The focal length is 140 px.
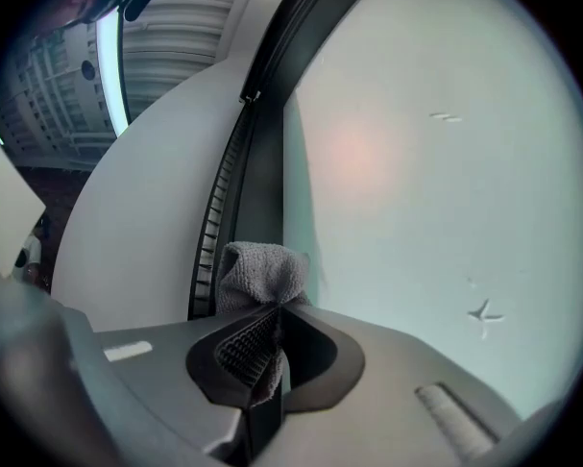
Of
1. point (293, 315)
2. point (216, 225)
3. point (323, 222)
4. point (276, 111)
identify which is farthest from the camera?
point (276, 111)

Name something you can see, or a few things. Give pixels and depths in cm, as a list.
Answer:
- grey cloth [262,272]: 10.0 cm

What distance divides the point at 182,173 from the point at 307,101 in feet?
0.845

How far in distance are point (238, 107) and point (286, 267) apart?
54.2 cm

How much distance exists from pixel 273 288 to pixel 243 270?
0.085ft

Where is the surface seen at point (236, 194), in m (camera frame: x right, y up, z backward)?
(-0.063, 0.045, -0.157)

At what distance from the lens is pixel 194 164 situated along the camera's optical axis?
24.3cm

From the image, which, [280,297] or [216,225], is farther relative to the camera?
[216,225]

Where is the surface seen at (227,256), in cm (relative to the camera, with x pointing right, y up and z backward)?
(-4.7, -1.7, -10.0)

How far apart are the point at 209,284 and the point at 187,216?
0.160m

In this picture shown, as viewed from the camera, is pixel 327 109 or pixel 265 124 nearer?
pixel 327 109

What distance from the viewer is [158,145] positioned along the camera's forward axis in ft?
0.687

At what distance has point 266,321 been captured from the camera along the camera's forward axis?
0.089m

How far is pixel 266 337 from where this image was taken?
88 mm

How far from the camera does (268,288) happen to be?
0.102 meters

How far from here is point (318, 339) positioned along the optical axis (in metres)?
0.069

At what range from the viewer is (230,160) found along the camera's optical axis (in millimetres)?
168

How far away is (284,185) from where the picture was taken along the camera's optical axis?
19.6 centimetres
